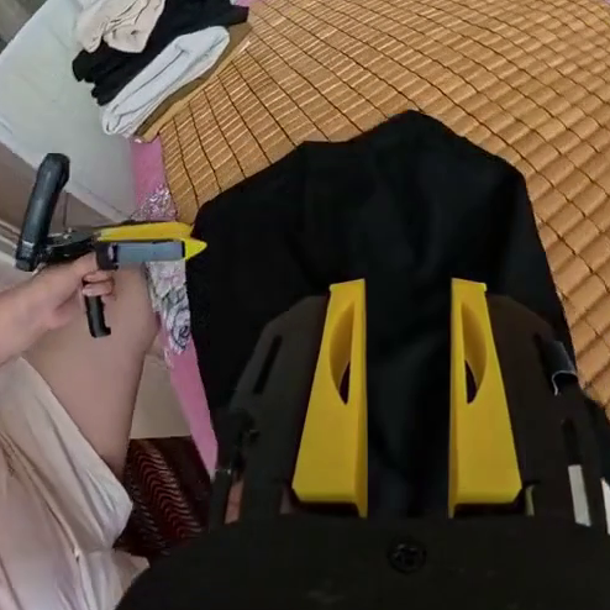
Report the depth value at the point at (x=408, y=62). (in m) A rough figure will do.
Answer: About 0.41 m
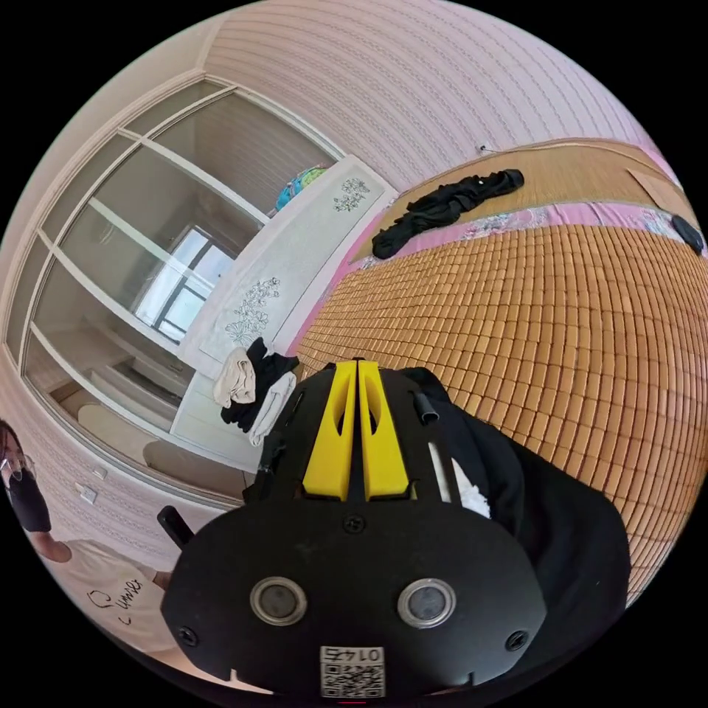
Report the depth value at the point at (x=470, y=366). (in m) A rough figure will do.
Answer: About 0.39 m
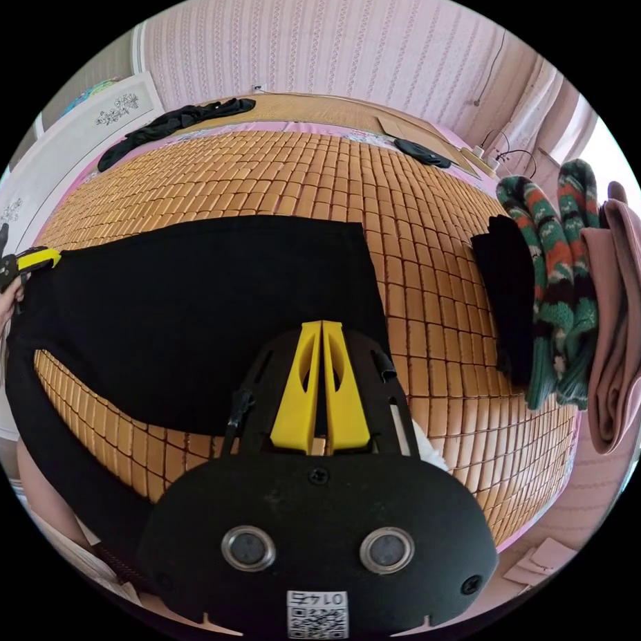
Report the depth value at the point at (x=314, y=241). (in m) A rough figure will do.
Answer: About 0.21 m
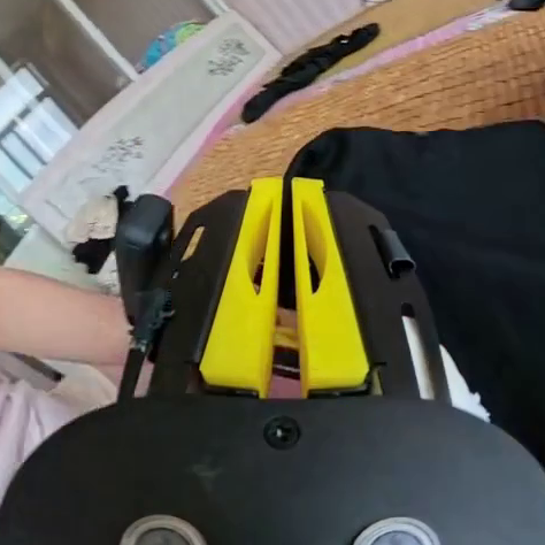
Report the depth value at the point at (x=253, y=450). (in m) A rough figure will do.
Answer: About 0.05 m
